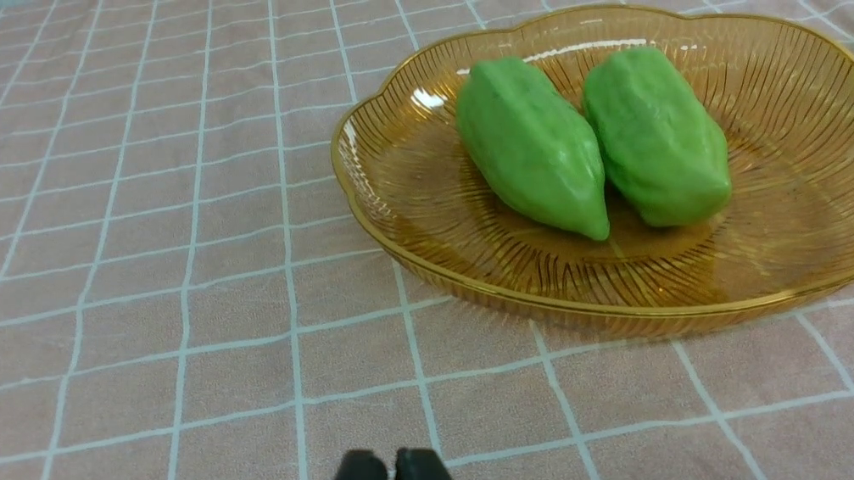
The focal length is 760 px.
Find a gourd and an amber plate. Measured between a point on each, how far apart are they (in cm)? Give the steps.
Gourd: at (524, 130), depth ≈ 31.2 cm
Amber plate: at (811, 108), depth ≈ 33.8 cm
Gap in the image plane ≈ 13.2 cm
Depth gap = 33.8 - 31.2 = 2.6 cm
Distance = sqrt(gap in the image plane^2 + depth gap^2) = sqrt(13.2^2 + 2.6^2) = 13.5 cm
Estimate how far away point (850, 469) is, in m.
0.231
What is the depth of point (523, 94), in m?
0.327
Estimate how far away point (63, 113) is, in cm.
48.8
